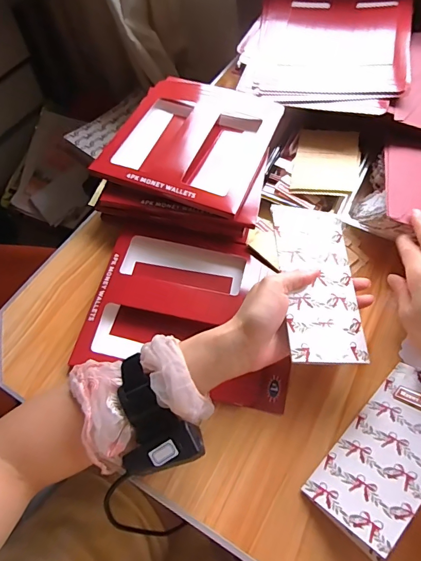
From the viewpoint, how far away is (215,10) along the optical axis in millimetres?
916

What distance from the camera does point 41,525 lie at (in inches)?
18.98

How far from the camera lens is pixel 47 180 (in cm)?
118.3

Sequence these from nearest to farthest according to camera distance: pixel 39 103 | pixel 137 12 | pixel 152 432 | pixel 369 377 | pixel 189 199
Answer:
1. pixel 152 432
2. pixel 369 377
3. pixel 189 199
4. pixel 137 12
5. pixel 39 103

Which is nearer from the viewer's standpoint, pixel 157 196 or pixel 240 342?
pixel 240 342

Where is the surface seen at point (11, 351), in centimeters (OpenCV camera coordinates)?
(-22.5, 8.0, 45.0)

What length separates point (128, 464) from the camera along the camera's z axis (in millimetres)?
362

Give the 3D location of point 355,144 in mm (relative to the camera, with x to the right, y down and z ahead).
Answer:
(204, -191, 559)

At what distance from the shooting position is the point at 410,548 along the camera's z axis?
1.140 feet

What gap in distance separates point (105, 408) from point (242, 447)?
14.3cm

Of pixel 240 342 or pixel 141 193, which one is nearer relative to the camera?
pixel 240 342

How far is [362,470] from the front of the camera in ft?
1.197

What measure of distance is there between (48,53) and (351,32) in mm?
977

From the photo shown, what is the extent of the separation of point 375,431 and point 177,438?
193 millimetres

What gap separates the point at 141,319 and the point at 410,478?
1.051 feet

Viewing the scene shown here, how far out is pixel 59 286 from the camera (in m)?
0.493

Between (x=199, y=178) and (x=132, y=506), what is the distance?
0.403 meters

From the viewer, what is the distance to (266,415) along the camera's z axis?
0.411 metres

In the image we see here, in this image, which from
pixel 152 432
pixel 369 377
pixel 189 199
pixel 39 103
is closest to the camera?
pixel 152 432

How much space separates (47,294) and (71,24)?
3.076ft

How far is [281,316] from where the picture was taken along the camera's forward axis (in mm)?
377

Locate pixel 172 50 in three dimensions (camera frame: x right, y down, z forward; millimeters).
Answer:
(-94, -560, 971)

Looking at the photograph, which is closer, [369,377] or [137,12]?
[369,377]
